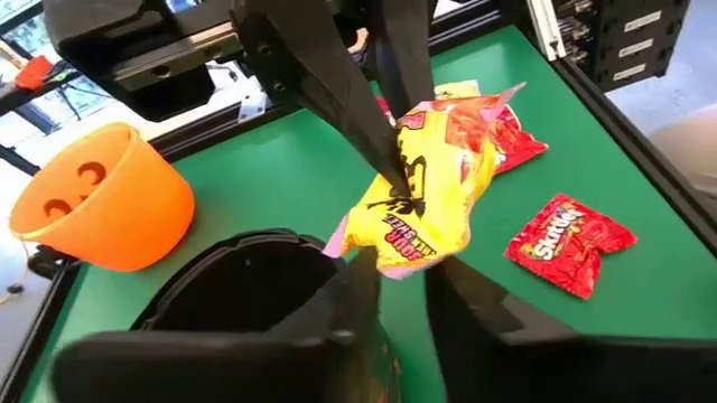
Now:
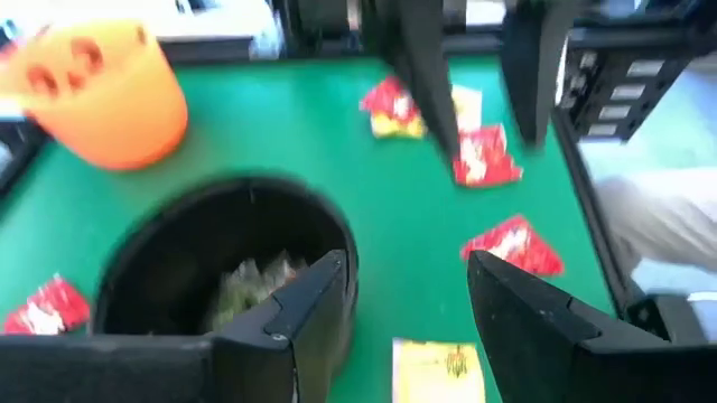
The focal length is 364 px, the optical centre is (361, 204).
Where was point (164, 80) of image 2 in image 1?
[158, 171]
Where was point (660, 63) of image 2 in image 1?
out of view
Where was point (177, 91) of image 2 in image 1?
[176, 178]
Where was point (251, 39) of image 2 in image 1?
[240, 106]
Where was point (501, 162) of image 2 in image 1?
[519, 142]
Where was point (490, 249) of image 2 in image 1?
[537, 240]
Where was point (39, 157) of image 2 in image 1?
[77, 281]
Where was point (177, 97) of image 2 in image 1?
[178, 184]
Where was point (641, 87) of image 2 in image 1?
[657, 11]
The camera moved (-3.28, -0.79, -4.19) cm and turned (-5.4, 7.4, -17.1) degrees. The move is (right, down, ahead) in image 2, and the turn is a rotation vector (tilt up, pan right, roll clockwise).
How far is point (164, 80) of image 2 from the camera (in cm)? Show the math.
Same point in image 1: (158, 171)
Lens distortion: small
Corrected for the turn = (158, 171) rotated by (5.4, -7.4, 17.1) degrees = (113, 60)
Shift in x = 113 - 164 = -51 px
Pixels from centre = 113 - 361 = -248 px
Depth = (focal length × move right - pixels from centre × move ahead) / shift = (364 × (-3.28) - (-248) × (-4.19)) / (-51) = (-1193.92 - 1039.12) / (-51) = -2233.04 / (-51) = 43.8 cm
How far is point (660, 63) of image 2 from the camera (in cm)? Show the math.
Same point in image 1: out of view, so can't triangulate
Depth ≈ 54.2 cm
